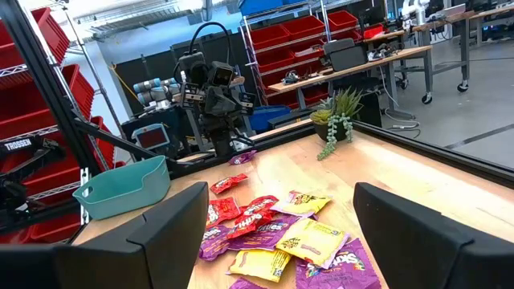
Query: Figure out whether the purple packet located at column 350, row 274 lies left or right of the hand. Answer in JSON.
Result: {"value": "right"}
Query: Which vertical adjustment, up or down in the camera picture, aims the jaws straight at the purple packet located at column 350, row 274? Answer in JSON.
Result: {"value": "down"}
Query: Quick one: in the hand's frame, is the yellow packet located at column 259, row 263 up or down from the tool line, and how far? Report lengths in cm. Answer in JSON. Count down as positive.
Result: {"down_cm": 20.1}
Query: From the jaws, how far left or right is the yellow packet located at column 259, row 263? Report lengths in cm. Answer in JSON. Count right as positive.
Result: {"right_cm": -0.8}
